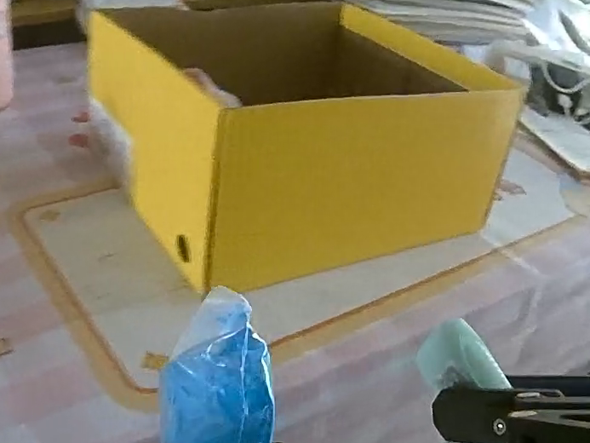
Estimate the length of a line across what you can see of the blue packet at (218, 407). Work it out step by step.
Real size ≈ 2.3 cm
Edges: (159, 407), (275, 407)
Apparent size = 275 - 159 = 116 px
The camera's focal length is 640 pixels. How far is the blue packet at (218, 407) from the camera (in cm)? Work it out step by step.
Distance from the camera = focal length * real size / apparent size = 640 * 2.3 / 116 = 12.7 cm
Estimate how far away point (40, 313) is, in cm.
34.5
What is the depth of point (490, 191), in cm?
43.5
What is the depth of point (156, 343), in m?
0.34
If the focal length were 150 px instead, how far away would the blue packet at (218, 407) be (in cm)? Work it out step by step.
Distance from the camera = focal length * real size / apparent size = 150 * 2.3 / 116 = 3.0 cm
